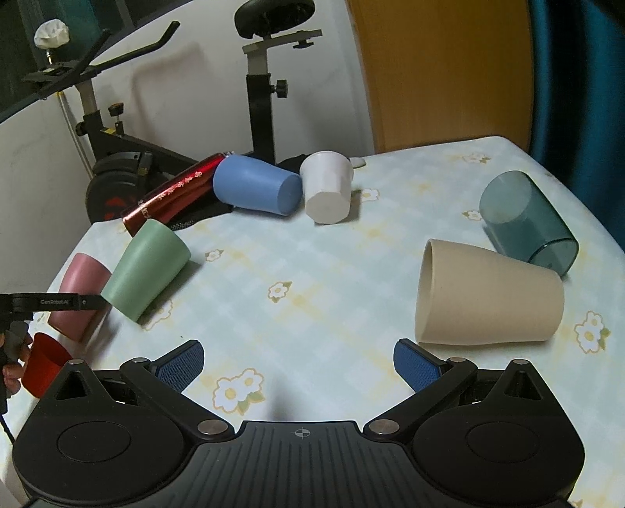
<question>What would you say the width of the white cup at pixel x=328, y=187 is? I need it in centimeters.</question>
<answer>About 5.3 centimeters.</answer>
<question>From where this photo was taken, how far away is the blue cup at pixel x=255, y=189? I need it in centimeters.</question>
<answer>Close to 33.5 centimeters.</answer>
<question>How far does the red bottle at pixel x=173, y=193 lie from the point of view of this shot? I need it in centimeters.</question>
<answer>Looks like 38.2 centimeters.</answer>
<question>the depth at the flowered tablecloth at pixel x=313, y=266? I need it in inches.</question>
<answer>It's about 11.2 inches away.</answer>
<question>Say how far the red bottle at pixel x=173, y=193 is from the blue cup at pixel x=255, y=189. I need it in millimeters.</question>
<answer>Best guess: 139 millimeters.</answer>
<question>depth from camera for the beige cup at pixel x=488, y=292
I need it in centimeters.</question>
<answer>I'd say 15.0 centimeters.</answer>
